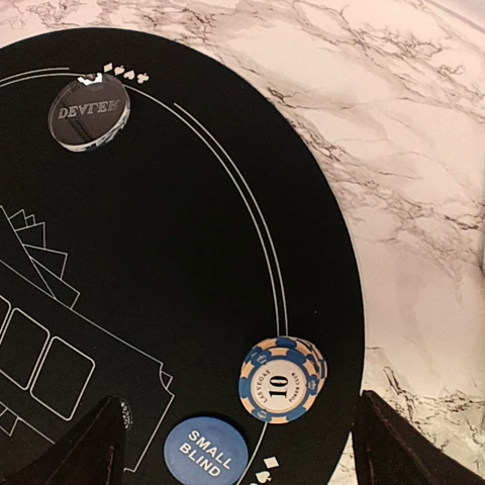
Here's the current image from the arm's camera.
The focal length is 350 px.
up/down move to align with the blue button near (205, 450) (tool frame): down: 3.7 inches
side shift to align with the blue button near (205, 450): left: 0.7 inches
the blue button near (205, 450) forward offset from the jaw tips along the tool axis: 1.7 inches
